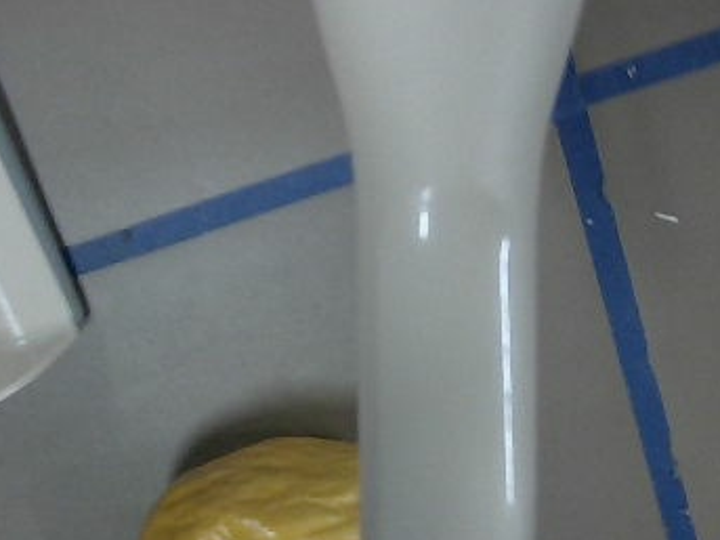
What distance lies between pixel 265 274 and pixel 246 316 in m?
0.02

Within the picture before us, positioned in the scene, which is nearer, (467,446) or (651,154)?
(467,446)

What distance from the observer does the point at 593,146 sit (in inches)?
11.39

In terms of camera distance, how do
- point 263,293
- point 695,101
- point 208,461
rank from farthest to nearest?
1. point 208,461
2. point 263,293
3. point 695,101

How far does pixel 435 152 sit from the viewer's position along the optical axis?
127mm

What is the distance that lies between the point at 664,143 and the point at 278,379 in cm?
14.2

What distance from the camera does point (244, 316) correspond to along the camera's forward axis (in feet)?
1.02

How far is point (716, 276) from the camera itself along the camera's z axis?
11.88 inches

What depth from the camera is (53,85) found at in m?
0.29

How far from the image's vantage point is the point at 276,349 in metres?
0.31

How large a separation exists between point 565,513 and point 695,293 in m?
0.09

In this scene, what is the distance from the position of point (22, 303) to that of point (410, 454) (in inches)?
8.28

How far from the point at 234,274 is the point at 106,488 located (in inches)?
3.56

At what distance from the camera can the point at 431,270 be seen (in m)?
0.13

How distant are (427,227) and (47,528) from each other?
0.26m

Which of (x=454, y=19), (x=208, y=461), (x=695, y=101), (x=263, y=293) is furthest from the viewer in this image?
(x=208, y=461)

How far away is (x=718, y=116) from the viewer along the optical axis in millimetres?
286

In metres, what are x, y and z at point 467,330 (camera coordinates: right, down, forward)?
(0.014, 0.008, 0.127)

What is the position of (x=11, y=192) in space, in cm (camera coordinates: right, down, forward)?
(-10.5, -2.3, 29.2)

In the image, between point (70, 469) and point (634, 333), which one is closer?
point (634, 333)

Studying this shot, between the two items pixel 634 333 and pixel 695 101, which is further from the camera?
pixel 634 333

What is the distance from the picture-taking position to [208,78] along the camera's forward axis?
286 millimetres

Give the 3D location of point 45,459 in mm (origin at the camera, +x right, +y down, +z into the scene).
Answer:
(-106, 63, 328)
